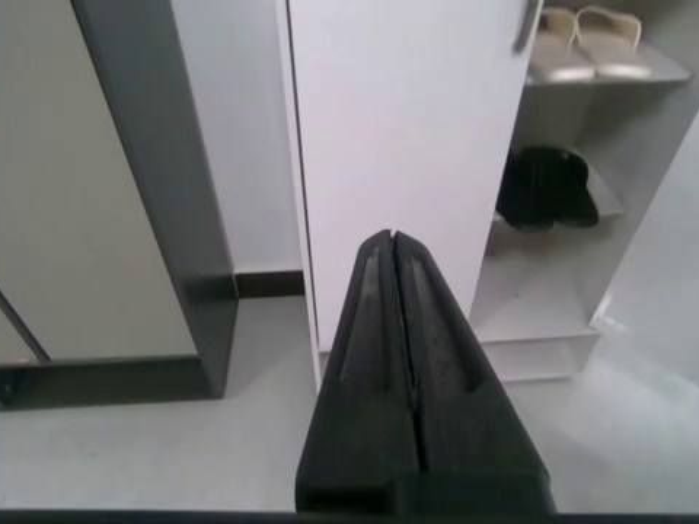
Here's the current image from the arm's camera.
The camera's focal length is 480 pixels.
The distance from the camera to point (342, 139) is 21.4 inches.
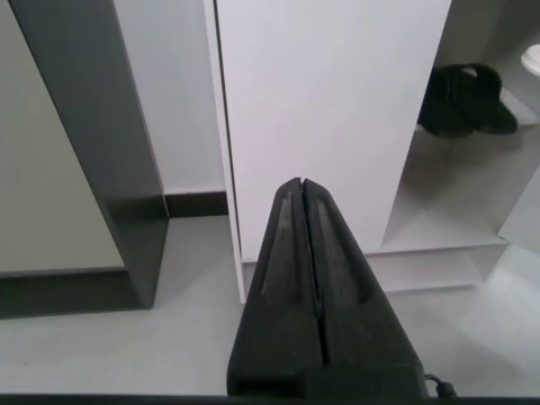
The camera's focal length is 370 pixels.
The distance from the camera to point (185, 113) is 29.3 inches.
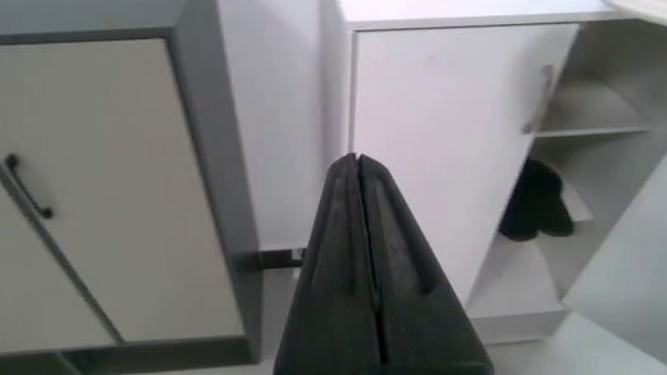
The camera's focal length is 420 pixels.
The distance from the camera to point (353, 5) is 17.9 inches.
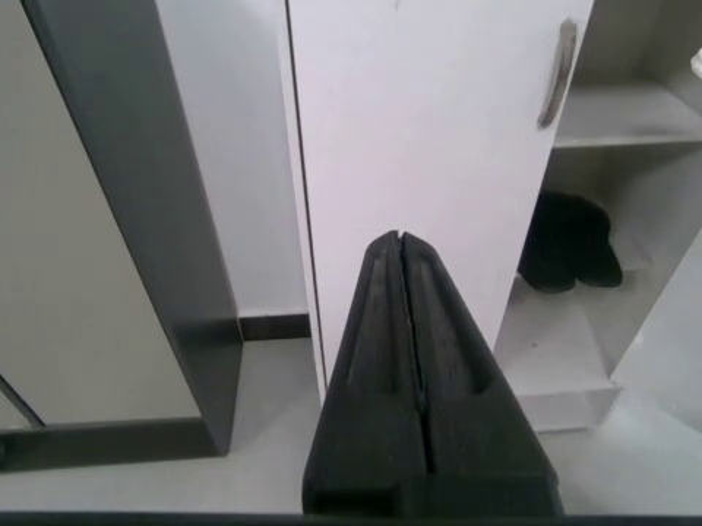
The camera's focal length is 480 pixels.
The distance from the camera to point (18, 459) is 32.6 inches.
